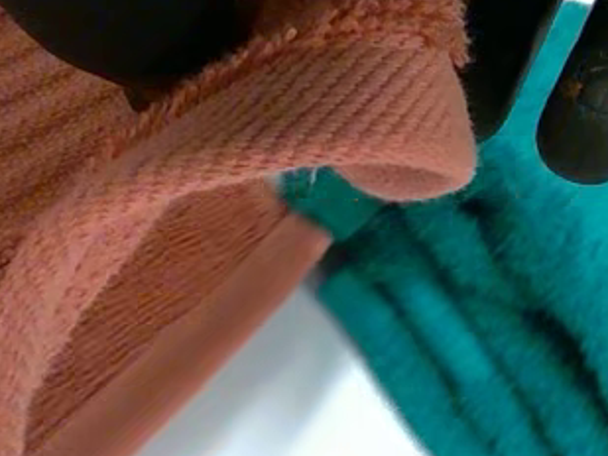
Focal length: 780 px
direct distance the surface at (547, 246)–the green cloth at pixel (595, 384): 0.04 m.
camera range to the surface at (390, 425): 0.22 m.
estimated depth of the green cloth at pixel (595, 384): 0.21 m.
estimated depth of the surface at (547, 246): 0.19 m.
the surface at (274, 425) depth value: 0.20 m.
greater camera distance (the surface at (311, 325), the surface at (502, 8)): The surface at (311, 325).
